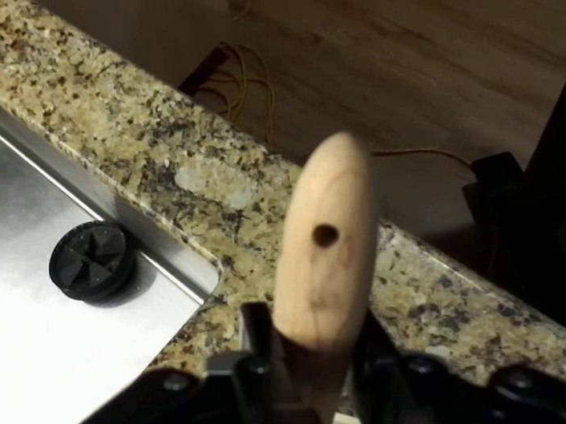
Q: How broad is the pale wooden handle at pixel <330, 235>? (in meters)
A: 0.023
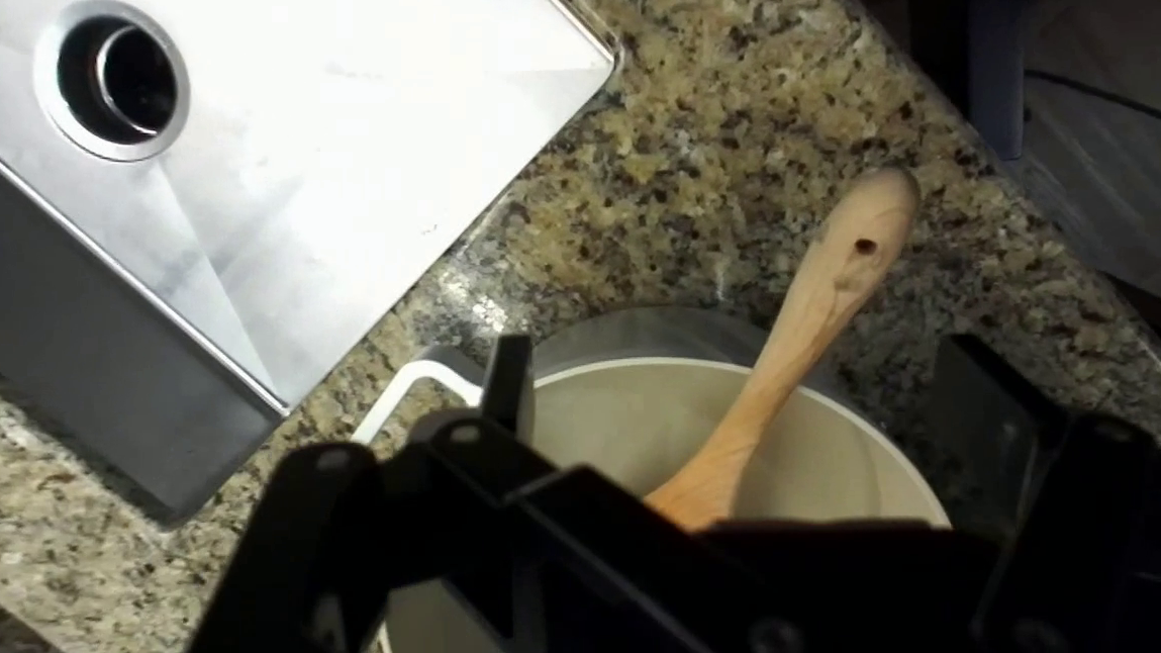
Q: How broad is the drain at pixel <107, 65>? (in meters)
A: 0.109
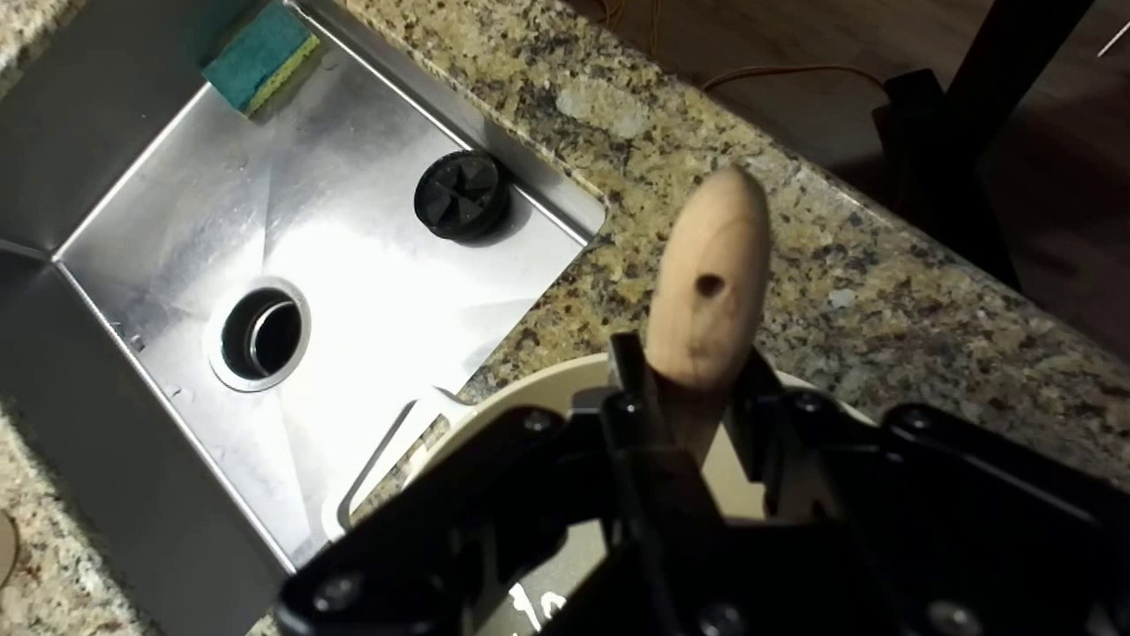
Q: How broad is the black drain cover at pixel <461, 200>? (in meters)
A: 0.084
